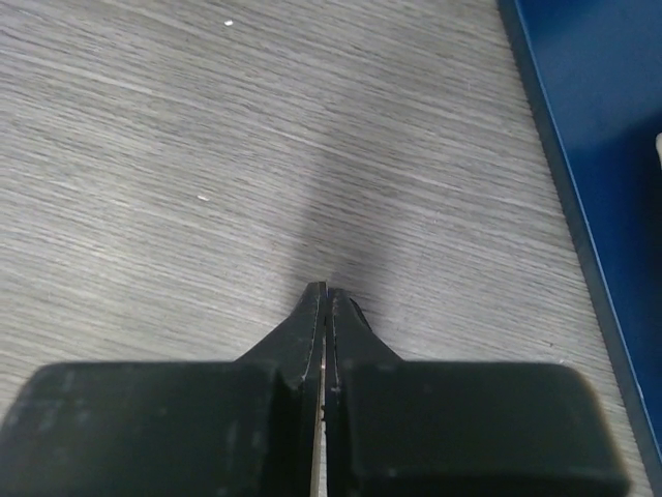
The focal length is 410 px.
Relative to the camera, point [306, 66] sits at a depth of 0.149 m.
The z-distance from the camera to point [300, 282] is 0.162 m.
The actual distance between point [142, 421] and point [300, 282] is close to 0.131 m.
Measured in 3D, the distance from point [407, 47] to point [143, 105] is 0.101 m.
